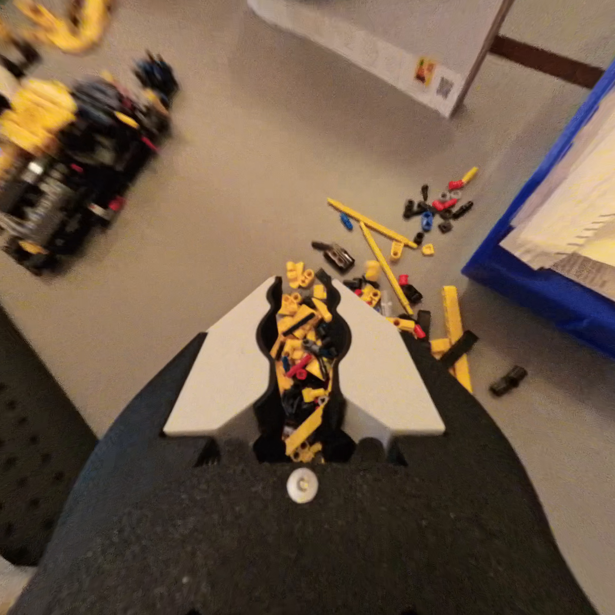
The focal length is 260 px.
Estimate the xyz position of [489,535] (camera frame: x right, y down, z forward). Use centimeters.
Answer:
(3.1, 3.8, 4.3)

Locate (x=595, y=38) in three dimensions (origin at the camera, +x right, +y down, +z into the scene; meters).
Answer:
(0.237, -0.221, 0.212)

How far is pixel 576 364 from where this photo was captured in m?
0.172

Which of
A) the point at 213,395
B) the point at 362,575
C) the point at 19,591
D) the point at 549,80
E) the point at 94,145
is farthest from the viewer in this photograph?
the point at 94,145

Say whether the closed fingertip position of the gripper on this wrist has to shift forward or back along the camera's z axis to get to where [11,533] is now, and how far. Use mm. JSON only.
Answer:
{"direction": "forward", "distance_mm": 48}

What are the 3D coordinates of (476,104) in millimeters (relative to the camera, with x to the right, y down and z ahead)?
(145, -175, 222)

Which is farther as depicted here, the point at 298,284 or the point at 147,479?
the point at 298,284

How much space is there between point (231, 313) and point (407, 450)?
3.02 inches

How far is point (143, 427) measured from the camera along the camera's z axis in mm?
64

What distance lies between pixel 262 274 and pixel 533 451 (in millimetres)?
233

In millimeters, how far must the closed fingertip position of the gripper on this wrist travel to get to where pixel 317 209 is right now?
110

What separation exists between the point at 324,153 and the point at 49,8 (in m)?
0.496

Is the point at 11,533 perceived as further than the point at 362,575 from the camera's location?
Yes

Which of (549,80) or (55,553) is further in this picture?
(549,80)

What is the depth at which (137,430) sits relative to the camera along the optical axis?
2.48 inches

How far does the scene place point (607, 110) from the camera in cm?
15.2

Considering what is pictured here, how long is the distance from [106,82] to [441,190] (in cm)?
34.2

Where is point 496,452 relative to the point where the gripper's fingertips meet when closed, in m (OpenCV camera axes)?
(0.044, 0.048, -0.094)

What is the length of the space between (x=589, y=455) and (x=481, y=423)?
0.176 metres

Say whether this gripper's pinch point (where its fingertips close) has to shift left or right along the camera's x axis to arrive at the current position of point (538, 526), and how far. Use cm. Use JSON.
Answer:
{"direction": "right", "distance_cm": 4.3}

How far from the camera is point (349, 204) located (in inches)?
8.97

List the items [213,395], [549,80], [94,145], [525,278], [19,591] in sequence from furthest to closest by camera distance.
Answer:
[94,145] → [549,80] → [19,591] → [525,278] → [213,395]

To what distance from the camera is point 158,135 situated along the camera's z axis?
11.27 inches

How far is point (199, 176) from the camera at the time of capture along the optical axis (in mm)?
266

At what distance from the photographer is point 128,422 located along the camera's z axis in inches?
2.55

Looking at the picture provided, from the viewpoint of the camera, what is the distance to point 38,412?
228mm

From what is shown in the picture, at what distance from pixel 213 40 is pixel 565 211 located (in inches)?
15.26
